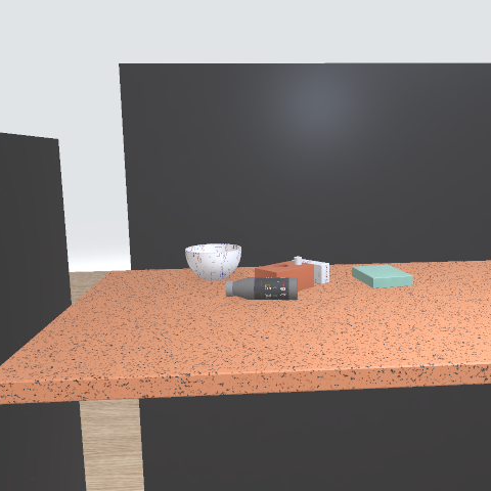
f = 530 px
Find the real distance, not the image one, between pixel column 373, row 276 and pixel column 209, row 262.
35 cm.

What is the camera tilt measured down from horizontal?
9°.

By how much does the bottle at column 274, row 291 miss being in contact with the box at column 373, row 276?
17 cm.

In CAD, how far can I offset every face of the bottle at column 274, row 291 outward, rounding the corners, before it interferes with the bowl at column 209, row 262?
12 cm.

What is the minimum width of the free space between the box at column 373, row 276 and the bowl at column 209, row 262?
25 cm.

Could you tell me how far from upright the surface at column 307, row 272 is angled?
1°.

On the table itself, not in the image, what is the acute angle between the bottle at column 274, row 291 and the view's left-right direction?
7°.

